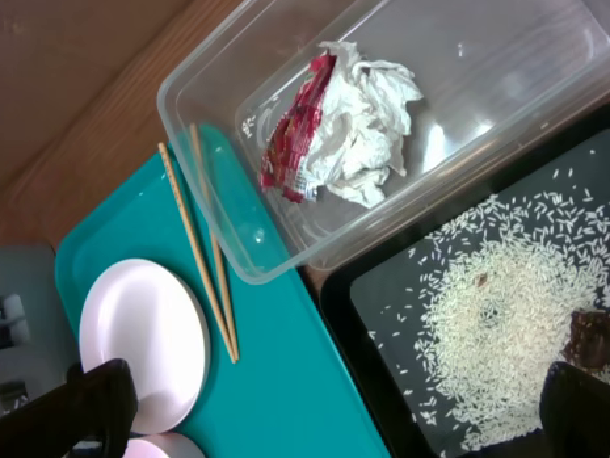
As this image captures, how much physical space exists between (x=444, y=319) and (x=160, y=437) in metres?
0.311

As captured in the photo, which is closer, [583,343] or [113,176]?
[583,343]

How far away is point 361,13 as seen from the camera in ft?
1.226

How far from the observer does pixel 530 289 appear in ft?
1.002

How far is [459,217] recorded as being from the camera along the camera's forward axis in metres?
0.333

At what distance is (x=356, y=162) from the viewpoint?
335mm

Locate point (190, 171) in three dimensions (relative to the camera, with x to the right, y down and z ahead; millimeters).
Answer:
(-87, -44, 333)

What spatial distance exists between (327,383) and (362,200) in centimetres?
16.8

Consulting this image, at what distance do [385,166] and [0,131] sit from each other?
1.546ft

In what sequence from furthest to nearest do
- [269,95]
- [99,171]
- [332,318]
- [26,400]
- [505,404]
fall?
[99,171] → [26,400] → [269,95] → [332,318] → [505,404]

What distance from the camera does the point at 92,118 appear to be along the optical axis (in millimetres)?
548

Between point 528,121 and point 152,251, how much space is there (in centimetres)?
39.6

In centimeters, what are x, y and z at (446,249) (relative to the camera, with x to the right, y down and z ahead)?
(11.5, 1.7, 33.8)

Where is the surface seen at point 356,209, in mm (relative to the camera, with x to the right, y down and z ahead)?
(46, -17, 372)

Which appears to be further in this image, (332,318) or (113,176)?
(113,176)

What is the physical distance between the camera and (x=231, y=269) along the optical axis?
0.436 meters

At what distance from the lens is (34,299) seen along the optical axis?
0.528 m

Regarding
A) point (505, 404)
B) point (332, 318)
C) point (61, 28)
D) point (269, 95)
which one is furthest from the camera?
point (61, 28)

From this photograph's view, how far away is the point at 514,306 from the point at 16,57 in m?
0.524

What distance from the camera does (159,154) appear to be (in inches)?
18.43

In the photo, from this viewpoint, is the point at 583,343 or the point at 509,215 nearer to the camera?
the point at 583,343

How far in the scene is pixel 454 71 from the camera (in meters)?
0.336

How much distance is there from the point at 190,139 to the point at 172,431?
317 mm
